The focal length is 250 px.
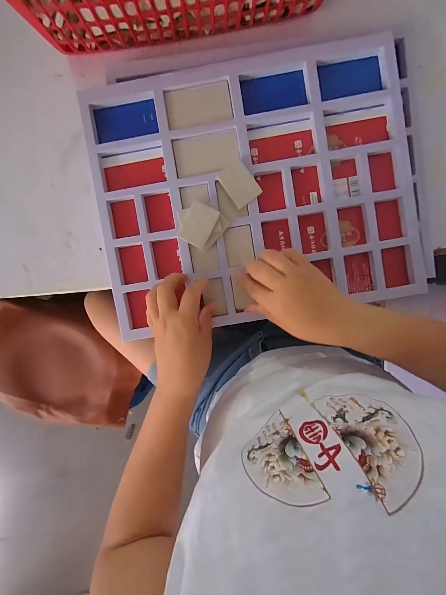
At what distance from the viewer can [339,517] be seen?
0.508 ft

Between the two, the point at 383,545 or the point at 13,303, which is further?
the point at 13,303

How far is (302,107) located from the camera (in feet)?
1.09

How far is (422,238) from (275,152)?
23.5 cm

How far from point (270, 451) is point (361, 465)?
0.07m

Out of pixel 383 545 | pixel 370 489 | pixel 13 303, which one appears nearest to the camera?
pixel 383 545

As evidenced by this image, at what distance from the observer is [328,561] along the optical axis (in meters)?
0.14

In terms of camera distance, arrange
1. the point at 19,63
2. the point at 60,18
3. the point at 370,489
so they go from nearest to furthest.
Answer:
the point at 370,489, the point at 60,18, the point at 19,63

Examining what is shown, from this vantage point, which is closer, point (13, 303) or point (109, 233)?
point (109, 233)

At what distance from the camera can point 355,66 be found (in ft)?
1.15

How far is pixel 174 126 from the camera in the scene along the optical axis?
1.112ft

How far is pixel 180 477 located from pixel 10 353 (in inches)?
22.47

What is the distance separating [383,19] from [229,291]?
47.0 centimetres

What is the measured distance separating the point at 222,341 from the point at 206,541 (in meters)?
0.38

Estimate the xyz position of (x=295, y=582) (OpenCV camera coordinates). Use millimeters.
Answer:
(41, 161, 139)

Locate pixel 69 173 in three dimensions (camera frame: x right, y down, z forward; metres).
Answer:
(-0.236, -0.190, 0.378)

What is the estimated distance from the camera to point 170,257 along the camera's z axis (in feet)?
1.17

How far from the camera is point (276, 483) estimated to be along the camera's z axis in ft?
0.62

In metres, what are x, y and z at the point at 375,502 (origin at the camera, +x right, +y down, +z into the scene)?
(0.096, 0.129, 0.155)

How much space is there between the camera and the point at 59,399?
0.60 m

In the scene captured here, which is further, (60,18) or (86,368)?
(86,368)

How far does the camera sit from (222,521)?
7.13 inches

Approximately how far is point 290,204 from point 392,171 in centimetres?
15.1
